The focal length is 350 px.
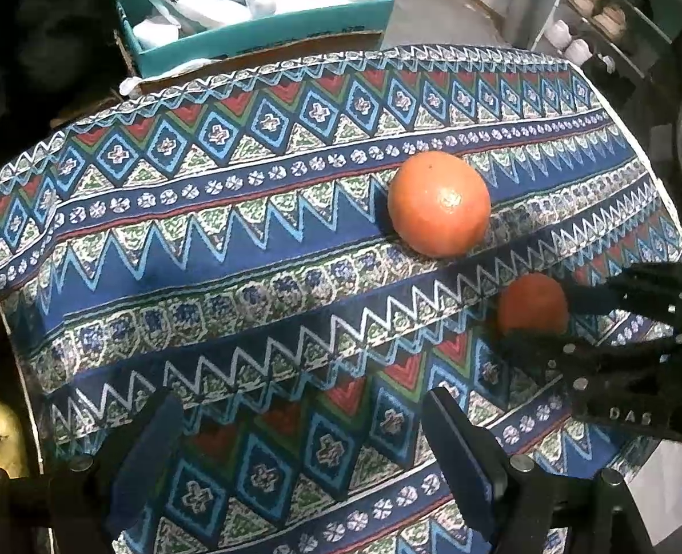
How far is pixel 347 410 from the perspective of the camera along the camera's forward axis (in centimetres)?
17.2

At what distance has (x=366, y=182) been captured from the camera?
23.2 cm

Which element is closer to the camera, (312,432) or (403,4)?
(312,432)

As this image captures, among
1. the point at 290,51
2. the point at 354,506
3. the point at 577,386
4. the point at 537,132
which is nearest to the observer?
the point at 577,386

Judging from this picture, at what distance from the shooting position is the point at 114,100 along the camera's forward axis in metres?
0.494

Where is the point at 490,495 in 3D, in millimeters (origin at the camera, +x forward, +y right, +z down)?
(65, 37, 50)

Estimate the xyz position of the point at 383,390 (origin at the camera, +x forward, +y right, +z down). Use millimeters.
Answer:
(181, 24, 61)

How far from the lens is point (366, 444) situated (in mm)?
166

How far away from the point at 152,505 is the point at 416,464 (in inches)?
5.32

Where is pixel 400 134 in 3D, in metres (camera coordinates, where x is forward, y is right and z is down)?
(0.253, 0.048, -0.110)

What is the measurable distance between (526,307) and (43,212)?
314 mm

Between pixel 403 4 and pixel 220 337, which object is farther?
pixel 403 4

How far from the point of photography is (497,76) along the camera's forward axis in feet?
0.981

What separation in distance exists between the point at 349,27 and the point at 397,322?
0.409 meters

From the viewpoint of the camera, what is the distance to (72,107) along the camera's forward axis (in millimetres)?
508

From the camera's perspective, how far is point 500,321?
7.67 inches

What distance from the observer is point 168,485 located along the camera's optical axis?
12.5 centimetres

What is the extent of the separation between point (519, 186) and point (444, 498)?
0.241 meters

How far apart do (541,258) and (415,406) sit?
0.156 meters

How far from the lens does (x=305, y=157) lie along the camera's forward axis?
22.7 cm

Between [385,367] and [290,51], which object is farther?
[290,51]

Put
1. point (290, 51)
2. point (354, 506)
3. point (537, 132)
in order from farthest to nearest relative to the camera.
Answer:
point (290, 51)
point (537, 132)
point (354, 506)

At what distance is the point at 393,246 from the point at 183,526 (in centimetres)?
19.5
